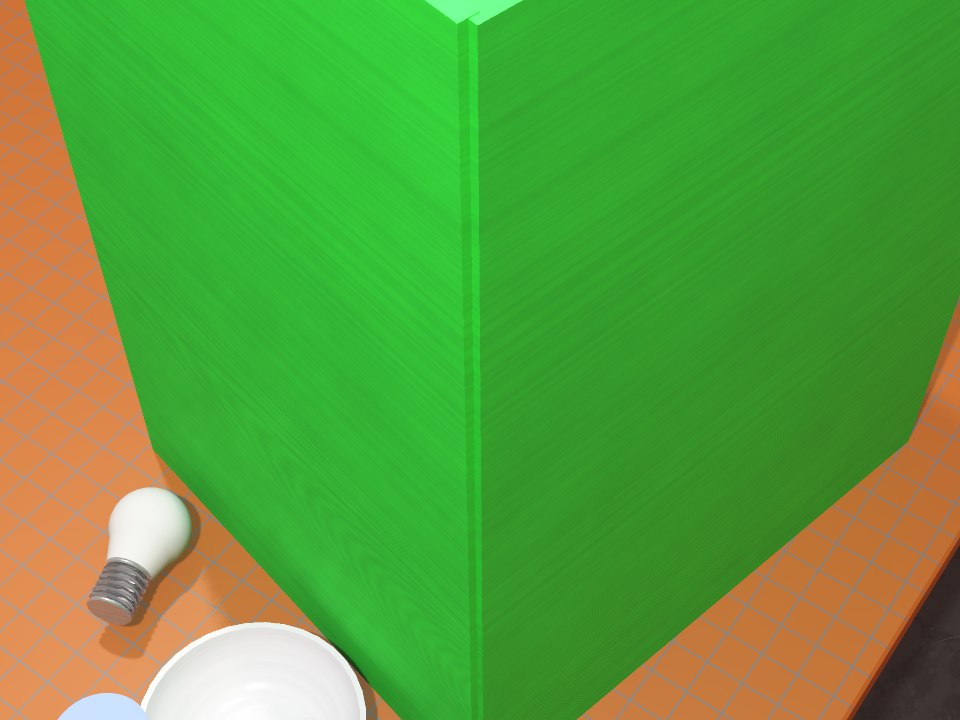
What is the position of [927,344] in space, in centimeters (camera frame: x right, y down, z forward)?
(23.6, -0.8, 81.3)

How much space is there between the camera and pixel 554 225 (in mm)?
481

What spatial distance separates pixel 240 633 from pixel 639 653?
0.205 metres

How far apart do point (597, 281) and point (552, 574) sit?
0.570 feet

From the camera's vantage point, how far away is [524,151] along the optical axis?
445 mm

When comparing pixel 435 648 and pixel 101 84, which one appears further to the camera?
pixel 435 648

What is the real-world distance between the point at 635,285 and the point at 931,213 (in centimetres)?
22.2

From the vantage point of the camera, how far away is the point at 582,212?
488mm

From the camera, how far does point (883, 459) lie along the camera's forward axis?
886mm

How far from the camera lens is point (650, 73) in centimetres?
46.6

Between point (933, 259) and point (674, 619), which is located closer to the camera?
point (933, 259)

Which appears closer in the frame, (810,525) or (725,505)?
(725,505)

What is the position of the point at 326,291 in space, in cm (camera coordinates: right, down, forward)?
(-5.6, -2.5, 56.0)

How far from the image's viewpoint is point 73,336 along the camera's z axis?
0.953 metres

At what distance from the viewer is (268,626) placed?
788 millimetres

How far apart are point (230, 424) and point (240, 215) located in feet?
0.603

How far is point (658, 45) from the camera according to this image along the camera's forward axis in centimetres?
45.9
